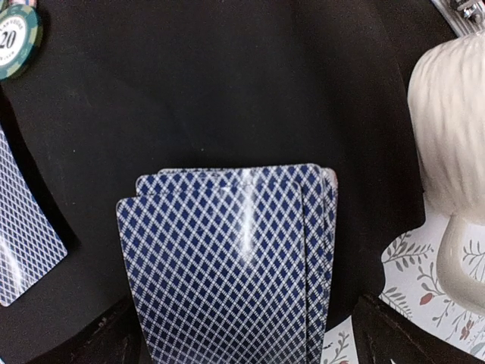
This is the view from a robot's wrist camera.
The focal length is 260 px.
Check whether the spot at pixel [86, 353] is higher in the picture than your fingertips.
No.
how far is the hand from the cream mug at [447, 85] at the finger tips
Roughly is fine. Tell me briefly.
12 centimetres away.
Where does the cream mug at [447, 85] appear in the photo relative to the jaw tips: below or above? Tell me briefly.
The cream mug at [447, 85] appears above the jaw tips in the photo.
